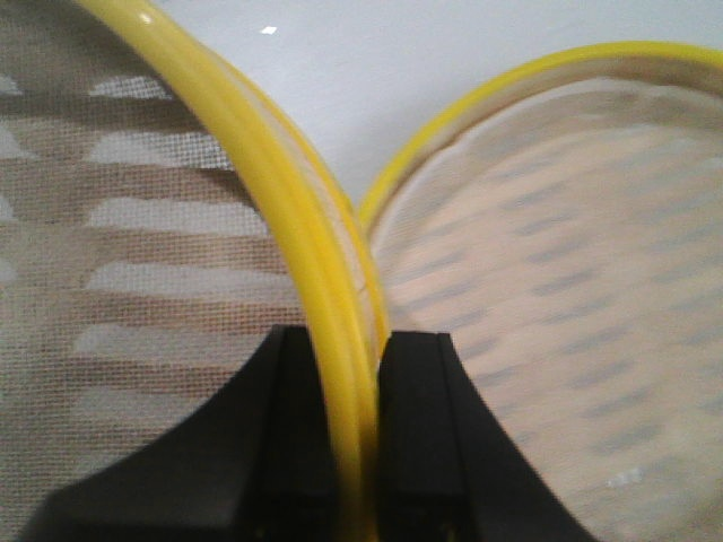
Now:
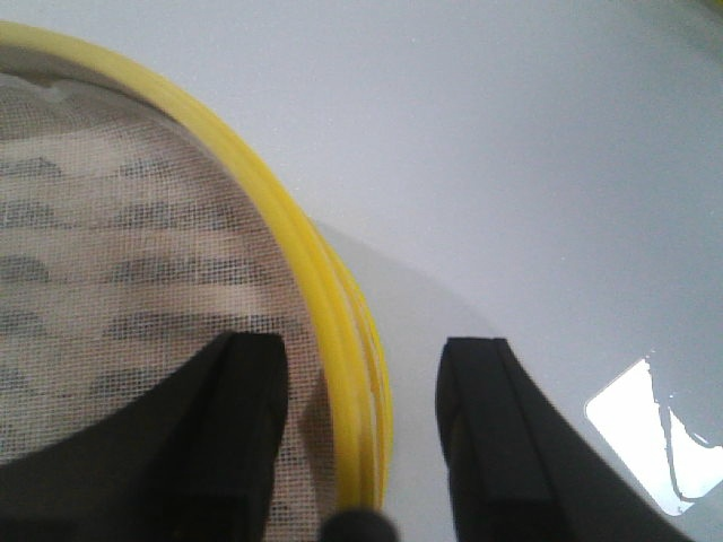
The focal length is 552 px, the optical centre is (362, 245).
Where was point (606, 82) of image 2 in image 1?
out of view
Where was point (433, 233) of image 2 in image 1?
out of view
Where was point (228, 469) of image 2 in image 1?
on the gripper
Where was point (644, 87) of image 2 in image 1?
out of view
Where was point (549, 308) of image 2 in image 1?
out of view
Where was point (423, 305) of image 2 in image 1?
out of view
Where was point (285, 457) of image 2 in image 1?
out of view
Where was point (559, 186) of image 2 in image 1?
out of view
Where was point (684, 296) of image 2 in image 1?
out of view
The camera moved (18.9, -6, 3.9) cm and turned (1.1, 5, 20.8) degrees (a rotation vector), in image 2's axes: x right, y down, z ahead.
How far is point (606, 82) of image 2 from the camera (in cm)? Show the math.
Match in image 1: out of view, so can't triangulate
Depth ≈ 24.9 cm
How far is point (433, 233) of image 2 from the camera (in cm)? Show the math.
Match in image 1: out of view, so can't triangulate
Depth ≈ 24.1 cm
